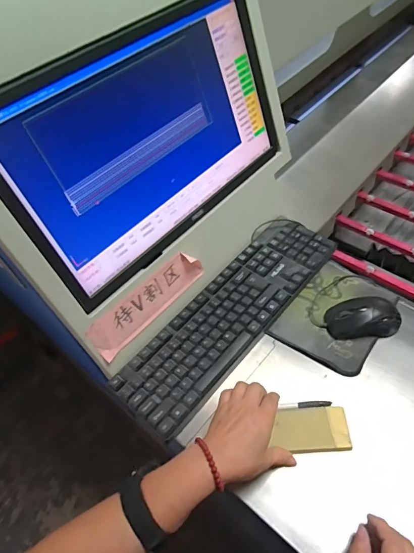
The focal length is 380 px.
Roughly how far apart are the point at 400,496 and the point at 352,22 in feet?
4.120

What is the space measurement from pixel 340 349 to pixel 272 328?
0.341 feet

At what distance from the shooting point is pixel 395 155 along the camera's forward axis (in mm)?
1014

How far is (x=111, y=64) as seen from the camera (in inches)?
17.89

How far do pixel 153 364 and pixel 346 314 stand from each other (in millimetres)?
299

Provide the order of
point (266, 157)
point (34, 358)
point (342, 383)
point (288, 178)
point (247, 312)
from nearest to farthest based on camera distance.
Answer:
point (342, 383) → point (247, 312) → point (266, 157) → point (288, 178) → point (34, 358)

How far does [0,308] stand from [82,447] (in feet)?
2.421

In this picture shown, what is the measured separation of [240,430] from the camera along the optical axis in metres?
0.432

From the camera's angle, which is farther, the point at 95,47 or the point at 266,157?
the point at 266,157

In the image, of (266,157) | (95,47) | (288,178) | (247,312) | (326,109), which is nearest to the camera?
(95,47)

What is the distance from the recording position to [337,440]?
0.475 metres

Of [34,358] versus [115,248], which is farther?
[34,358]

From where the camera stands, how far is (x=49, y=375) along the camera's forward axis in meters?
1.587

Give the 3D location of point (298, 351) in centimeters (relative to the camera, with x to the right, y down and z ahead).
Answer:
(13.7, 11.2, 57.0)

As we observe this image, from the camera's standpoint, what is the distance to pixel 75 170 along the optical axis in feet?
1.517

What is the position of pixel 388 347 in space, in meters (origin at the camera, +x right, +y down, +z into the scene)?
(0.269, 0.105, 0.562)

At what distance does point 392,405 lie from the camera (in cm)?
51.3

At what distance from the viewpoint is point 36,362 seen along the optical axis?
1.664m

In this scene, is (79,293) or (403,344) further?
(403,344)

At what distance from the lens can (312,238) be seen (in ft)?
2.232

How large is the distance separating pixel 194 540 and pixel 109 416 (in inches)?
41.12

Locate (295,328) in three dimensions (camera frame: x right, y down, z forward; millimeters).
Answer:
(137, 81, 592)

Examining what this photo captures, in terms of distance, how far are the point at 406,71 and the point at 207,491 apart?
1.255m
